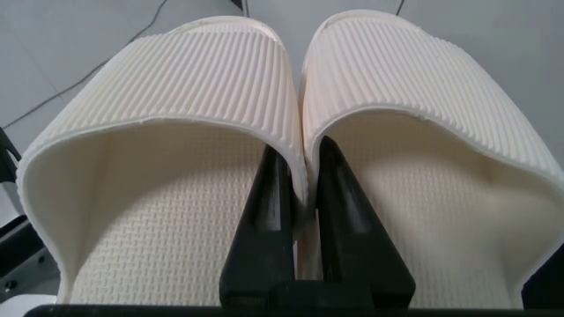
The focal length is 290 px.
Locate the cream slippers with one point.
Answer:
[211,114]

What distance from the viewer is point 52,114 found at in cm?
86.1
